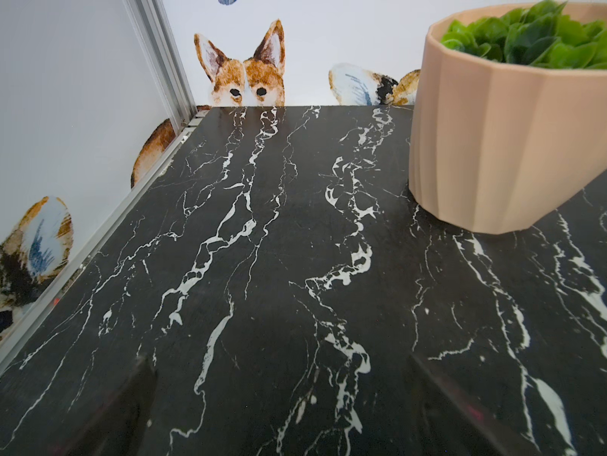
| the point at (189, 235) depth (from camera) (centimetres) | 23.6 |
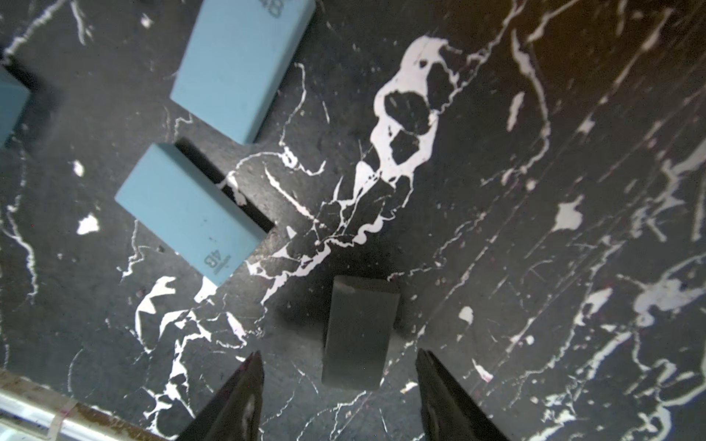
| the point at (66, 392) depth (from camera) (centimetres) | 11.7 |
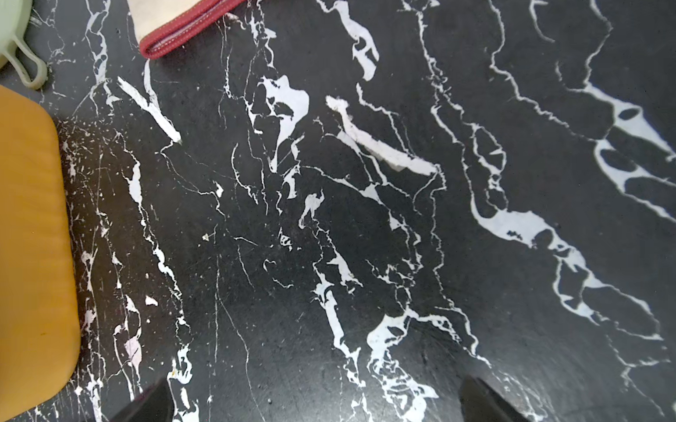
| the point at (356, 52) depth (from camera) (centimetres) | 17.6 |
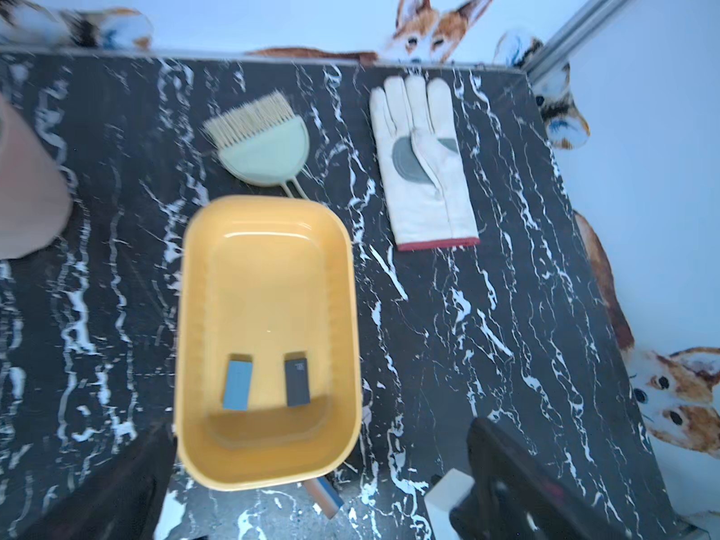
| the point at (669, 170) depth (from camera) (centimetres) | 48.6 |
